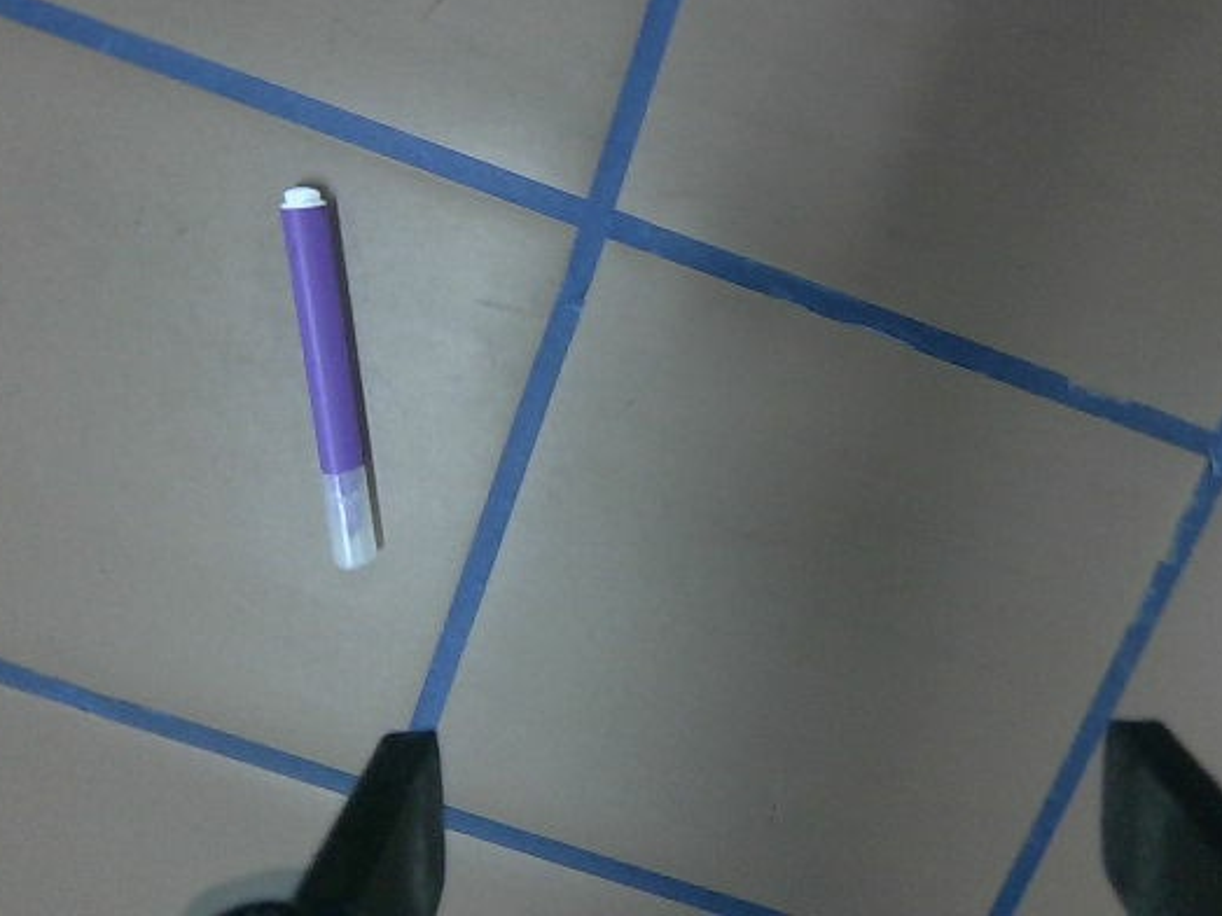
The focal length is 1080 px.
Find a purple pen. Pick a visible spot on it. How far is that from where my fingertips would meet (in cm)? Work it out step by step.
Where the fingertips would meet: at (765, 748), depth ≈ 16.0 cm
Purple pen: at (309, 227), depth ≈ 36.0 cm
Ahead = object depth - fingertip depth = 36.0 - 16.0 = 20.0 cm
Right of the fingertips ≈ -13.6 cm
Down from the fingertips ≈ -10.1 cm
Distance = sqrt(ahead^2 + right^2 + down^2) = sqrt(20.0^2 + (-13.6)^2 + (-10.1)^2) = 26.2 cm
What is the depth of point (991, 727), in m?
0.417
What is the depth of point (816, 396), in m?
0.387
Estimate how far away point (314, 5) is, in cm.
35.6
